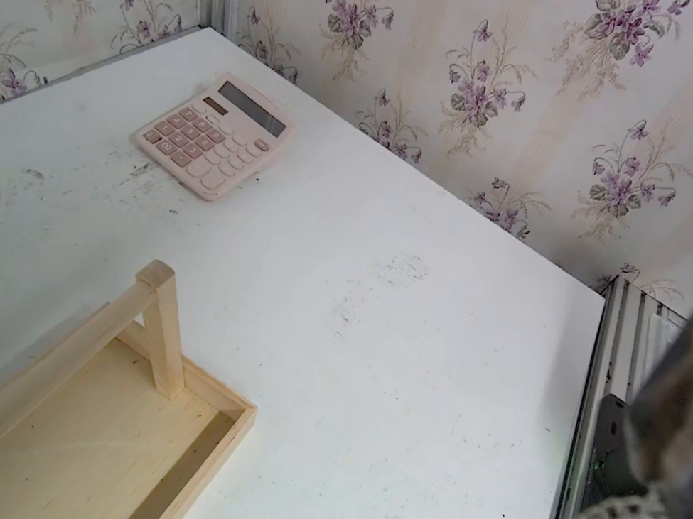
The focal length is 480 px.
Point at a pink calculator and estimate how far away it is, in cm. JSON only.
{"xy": [219, 136], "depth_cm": 56.8}
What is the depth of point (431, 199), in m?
0.675
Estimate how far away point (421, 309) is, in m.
0.559
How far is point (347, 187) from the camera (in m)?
0.630
